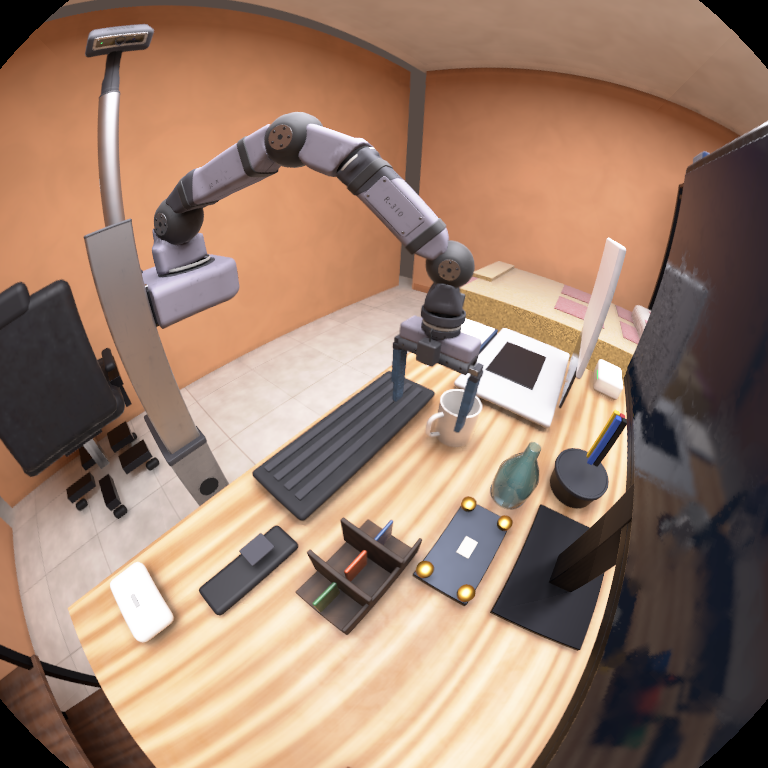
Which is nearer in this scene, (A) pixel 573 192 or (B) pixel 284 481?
(B) pixel 284 481

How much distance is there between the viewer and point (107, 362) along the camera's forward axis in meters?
0.967

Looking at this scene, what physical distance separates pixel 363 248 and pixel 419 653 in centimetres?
317.2

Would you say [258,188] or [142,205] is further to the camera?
[258,188]

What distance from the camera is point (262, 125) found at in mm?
1432

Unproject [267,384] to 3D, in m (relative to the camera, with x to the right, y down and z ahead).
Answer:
(-0.809, 0.003, 1.972)

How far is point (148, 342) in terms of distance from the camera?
0.419 m

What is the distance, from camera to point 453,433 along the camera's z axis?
0.602 meters

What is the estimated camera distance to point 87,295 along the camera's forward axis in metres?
1.064

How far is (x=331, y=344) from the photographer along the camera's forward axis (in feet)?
7.980

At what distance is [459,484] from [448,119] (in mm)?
3437

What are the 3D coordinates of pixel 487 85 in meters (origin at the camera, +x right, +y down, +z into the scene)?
(1.021, -2.945, 1.767)

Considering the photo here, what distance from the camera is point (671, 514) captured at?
0.156 m

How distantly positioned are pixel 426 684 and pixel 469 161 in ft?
11.544

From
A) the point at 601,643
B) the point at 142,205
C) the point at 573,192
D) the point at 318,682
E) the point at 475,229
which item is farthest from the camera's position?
the point at 475,229

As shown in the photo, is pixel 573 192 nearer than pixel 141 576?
No

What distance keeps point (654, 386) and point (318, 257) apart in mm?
2645

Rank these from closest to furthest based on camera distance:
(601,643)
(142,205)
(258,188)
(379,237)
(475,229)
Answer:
(601,643) < (142,205) < (258,188) < (475,229) < (379,237)

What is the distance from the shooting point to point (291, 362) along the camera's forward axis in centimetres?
220.0

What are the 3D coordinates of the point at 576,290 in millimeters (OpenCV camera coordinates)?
(1638, -796, 2098)

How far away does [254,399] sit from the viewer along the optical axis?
1.840 metres

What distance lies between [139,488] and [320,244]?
2336 millimetres

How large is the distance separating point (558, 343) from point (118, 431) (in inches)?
106.73
